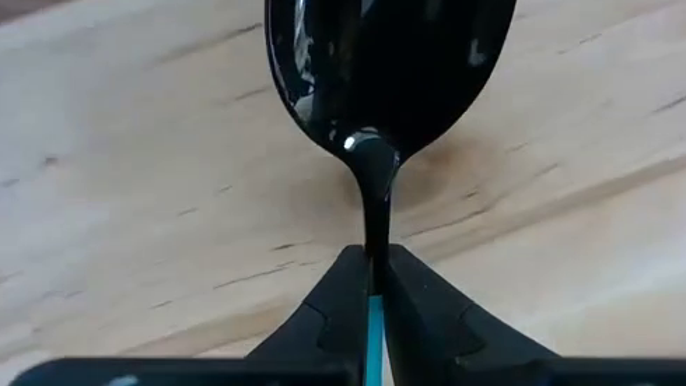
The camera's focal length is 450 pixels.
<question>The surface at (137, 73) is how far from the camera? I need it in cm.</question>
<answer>approx. 10.2 centimeters</answer>
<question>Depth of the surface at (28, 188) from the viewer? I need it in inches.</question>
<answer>approx. 4.2 inches</answer>
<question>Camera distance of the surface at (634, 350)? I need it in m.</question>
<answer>approx. 0.159 meters</answer>
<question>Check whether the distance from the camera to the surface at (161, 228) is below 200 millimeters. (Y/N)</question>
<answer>Y</answer>
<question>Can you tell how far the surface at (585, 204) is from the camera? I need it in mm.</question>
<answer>approx. 135 millimeters</answer>
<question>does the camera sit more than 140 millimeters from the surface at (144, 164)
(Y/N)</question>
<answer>N</answer>
